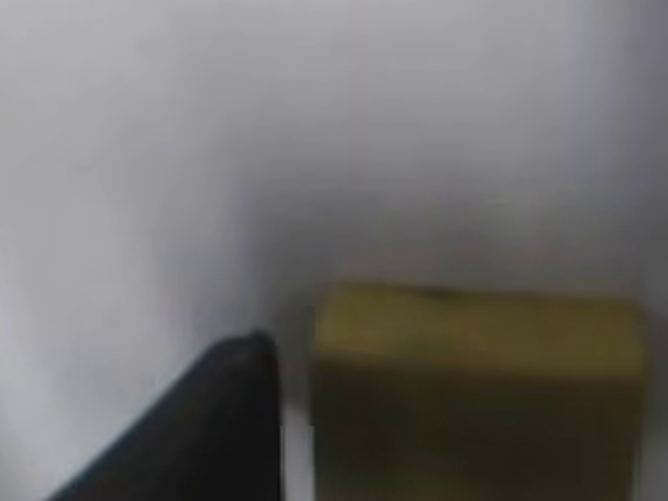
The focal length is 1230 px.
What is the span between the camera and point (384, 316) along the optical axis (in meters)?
0.13

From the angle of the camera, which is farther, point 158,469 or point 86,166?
point 86,166

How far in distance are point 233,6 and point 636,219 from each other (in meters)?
0.05

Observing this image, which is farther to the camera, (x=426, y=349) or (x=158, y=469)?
(x=426, y=349)

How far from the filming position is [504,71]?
0.12 metres

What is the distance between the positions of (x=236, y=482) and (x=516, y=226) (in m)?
0.04

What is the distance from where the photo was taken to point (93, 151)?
13.0 centimetres

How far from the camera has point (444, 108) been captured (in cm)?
12.1

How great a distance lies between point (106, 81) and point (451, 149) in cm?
3.5

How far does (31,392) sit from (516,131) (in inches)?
2.53

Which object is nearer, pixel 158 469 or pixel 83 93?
pixel 158 469

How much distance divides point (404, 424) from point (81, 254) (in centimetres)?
4.0

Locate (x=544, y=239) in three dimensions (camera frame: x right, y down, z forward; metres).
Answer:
(0.022, -0.001, 0.127)

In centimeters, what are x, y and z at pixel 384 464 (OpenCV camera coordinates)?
(0.5, 2.1, 12.5)

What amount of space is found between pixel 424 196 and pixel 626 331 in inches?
0.97

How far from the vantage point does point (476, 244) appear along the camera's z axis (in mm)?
129

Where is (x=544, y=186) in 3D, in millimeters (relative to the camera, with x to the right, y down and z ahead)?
(21, -6, 124)

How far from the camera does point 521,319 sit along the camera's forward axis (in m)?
0.13

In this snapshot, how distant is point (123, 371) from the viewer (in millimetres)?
144

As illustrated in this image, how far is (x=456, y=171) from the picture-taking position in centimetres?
12.4

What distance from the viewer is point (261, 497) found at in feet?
0.38
